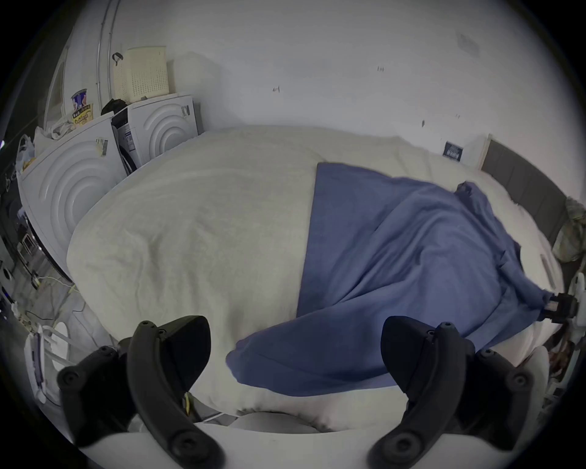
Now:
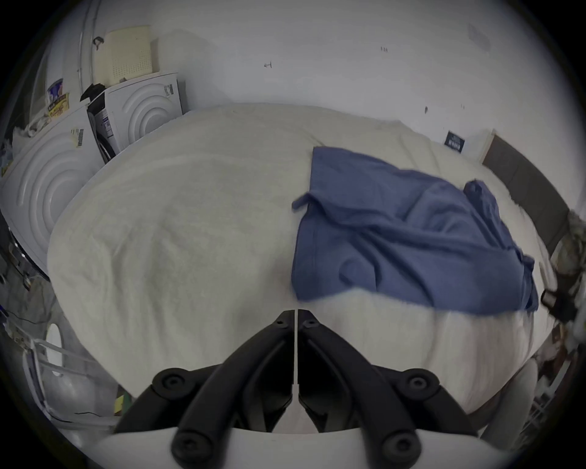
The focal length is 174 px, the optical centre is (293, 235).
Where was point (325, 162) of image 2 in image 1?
[327, 175]
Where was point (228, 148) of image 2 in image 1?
[246, 165]
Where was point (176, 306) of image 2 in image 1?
[209, 274]
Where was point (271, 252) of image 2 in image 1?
[284, 236]
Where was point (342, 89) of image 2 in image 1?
[344, 109]
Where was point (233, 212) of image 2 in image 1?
[255, 210]
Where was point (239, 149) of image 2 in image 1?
[255, 165]
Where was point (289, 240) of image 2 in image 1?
[298, 229]
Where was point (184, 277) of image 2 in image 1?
[216, 254]
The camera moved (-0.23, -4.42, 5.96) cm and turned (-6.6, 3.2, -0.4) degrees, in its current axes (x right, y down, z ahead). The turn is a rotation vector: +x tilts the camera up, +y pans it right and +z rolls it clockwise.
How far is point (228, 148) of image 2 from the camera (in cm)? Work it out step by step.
Match in image 1: (246, 165)
Lens distortion: too large to triangulate
Estimated depth ≈ 33.9 cm
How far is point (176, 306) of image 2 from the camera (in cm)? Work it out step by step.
Match in image 1: (209, 274)
Lens distortion: too large to triangulate
Estimated depth ≈ 13.7 cm
